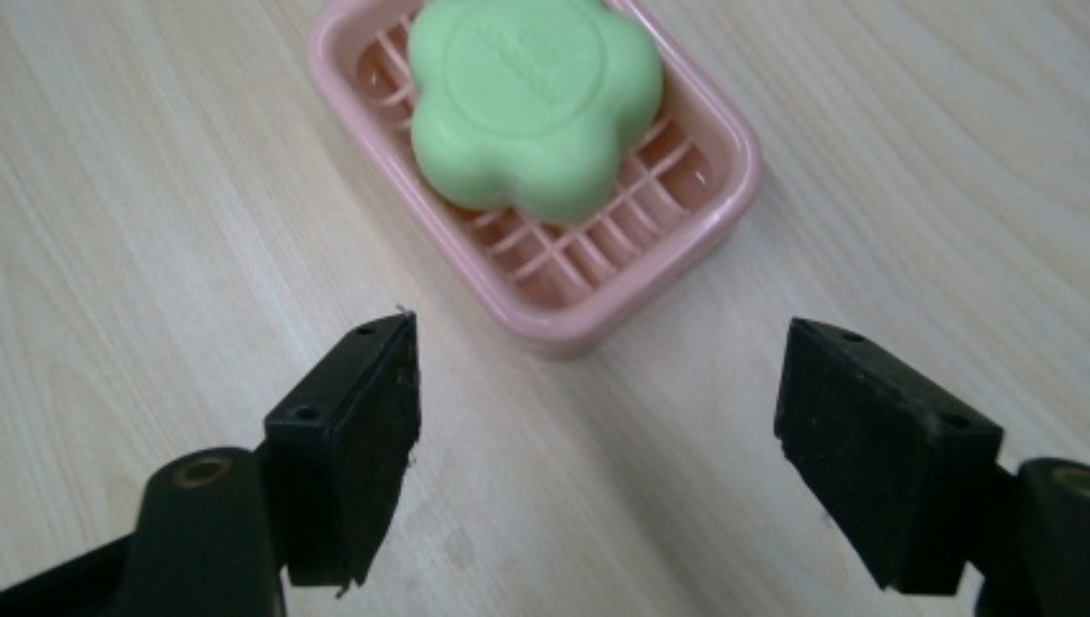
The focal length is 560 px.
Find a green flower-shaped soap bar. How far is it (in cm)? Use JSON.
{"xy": [536, 70], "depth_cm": 13.1}
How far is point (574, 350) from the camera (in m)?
0.161
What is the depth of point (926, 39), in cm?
17.8
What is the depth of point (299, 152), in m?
0.187
